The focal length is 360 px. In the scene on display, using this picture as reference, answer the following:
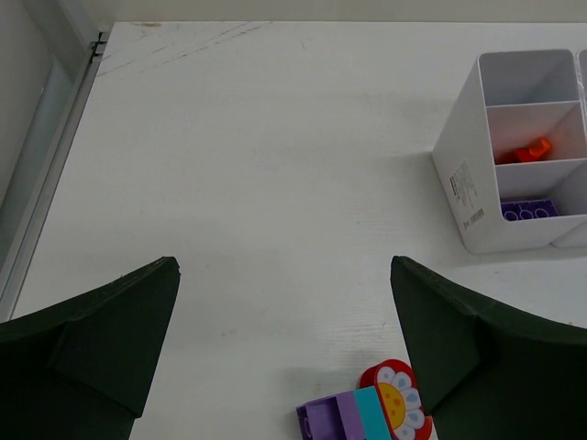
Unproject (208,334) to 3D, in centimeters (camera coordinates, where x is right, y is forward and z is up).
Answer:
(-8.1, 33.0, -10.0)

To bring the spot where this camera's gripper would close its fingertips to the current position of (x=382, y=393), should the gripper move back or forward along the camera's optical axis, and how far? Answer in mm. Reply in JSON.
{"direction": "forward", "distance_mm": 127}

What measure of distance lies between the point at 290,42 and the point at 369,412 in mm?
500

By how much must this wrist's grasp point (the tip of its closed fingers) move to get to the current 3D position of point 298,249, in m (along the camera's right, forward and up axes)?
(0.008, 0.224, -0.009)

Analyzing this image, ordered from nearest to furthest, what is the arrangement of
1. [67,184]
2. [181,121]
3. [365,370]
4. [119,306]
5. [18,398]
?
[18,398] → [119,306] → [365,370] → [67,184] → [181,121]

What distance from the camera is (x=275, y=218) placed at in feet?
1.283

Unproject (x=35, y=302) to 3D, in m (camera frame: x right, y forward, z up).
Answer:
(-0.251, 0.341, -0.074)

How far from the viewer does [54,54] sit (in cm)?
59.8

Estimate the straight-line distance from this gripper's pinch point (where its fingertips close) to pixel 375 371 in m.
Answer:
0.184

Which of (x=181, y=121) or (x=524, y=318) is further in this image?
(x=181, y=121)

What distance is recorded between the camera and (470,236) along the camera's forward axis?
36.7cm

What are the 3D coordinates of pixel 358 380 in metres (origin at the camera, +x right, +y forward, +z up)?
(0.054, 0.313, -0.137)

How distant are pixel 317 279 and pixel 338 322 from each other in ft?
0.153

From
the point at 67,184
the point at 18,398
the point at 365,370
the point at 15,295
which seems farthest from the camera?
the point at 67,184

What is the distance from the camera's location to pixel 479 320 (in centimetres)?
8.0

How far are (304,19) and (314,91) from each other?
0.161 m

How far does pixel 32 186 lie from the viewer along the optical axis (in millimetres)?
469

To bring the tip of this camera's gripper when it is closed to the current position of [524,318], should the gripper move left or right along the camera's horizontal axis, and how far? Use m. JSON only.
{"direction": "right", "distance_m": 0.058}

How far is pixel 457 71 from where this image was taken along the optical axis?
51.6cm

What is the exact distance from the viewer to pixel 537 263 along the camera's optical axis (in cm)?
37.2

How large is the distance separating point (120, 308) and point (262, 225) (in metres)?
0.284

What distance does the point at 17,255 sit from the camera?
0.390 metres

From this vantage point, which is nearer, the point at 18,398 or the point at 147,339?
the point at 18,398

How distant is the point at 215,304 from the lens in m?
0.344

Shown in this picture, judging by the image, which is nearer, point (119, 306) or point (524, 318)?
point (524, 318)

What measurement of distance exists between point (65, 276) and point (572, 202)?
50.2 cm

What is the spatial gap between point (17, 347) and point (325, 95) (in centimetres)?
47.2
